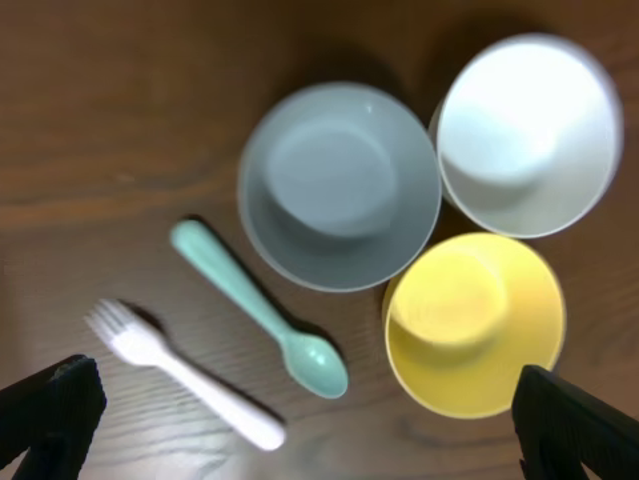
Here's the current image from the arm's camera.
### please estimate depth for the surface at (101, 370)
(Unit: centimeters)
28.3 cm

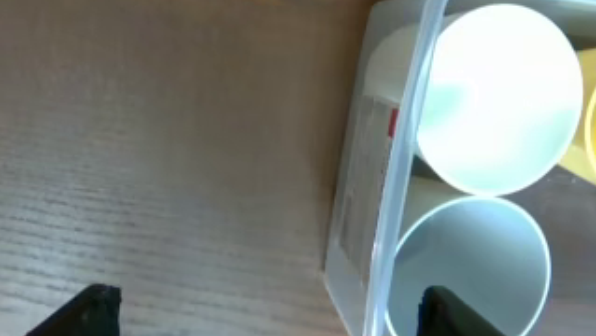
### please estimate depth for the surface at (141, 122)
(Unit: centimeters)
30.4 cm

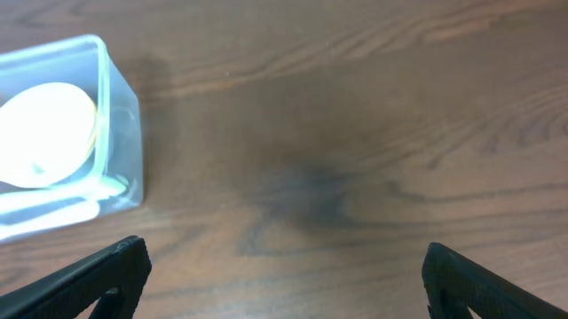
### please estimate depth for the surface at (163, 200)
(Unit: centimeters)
33.2 cm

